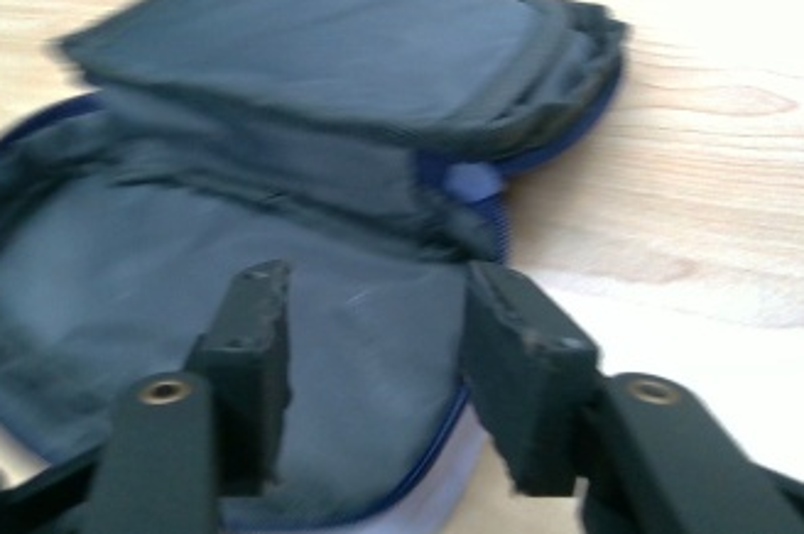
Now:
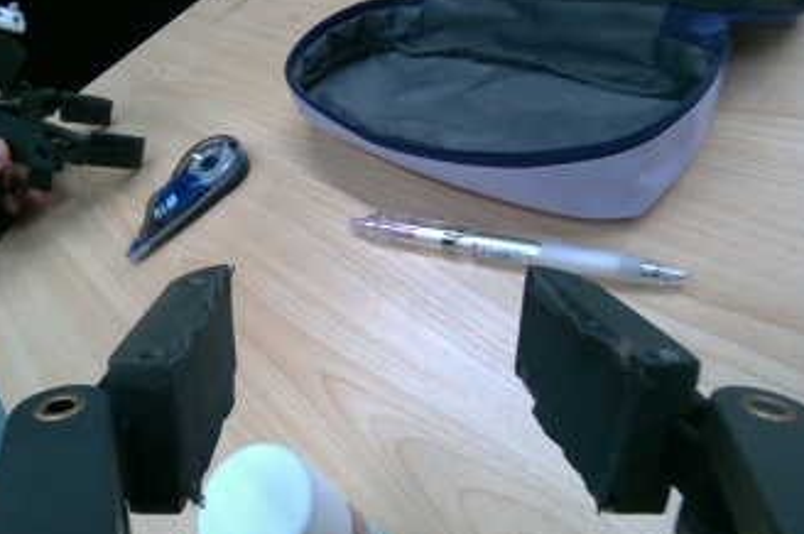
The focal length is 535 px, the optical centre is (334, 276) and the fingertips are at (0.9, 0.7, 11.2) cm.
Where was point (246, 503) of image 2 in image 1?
out of view
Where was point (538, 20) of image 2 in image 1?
[257, 144]
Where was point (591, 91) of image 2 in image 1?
[347, 254]
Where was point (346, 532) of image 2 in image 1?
out of view
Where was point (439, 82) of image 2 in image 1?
[150, 239]
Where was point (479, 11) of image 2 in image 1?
[178, 123]
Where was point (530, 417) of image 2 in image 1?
out of view
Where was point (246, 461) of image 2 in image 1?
out of view
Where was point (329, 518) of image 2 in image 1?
out of view
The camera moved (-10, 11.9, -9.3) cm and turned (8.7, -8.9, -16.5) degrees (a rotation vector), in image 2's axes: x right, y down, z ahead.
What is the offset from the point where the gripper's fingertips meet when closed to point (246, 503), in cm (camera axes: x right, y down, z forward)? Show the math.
In image 1: out of view, so can't triangulate
Depth by eye ≈ 10.7 cm
Right of the camera = (x - centre x) · depth / focal length = (246 - 334) · 10.7 / 535 = -1.8 cm
Down from the camera = (y - centre y) · depth / focal length = (503 - 276) · 10.7 / 535 = 4.5 cm
Offset = (right, down, depth) - fingertips = (-1.8, 4.5, 10.7) - (0.9, 0.7, 11.2) = (-2.7, 3.8, -0.5) cm
If I closed now, would that point be between the fingertips? no
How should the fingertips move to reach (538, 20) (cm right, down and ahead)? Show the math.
In image 1: (257, 144)
Lens distortion: small
Without the rotation = (257, 144) rotated by (-8.7, 8.9, 16.5) degrees = (368, 223)
Parallax in y = 223 - 20 = 203 px
Pixels from centre = 223 - 276 = -53 px
Depth = (focal length · move down - pixels from centre · move ahead) / parallax = (535 · 11.9 - (-53) · (-9.3)) / 203 = (6366.5 - 492.9) / 203 = 5873.6 / 203 = 28.9 cm
Right of the camera = (x - centre x) · depth / focal length = (538 - 334) · 28.9 / 535 = 11.0 cm
Down from the camera = (y - centre y) · depth / focal length = (20 - 276) · 28.9 / 535 = -13.8 cm
Offset = (right, down, depth) - fingertips = (11.0, -13.8, 28.9) - (0.9, 0.7, 11.2) = (10.1, -14.5, 17.7) cm
If I closed now, would that point be between the fingertips? no
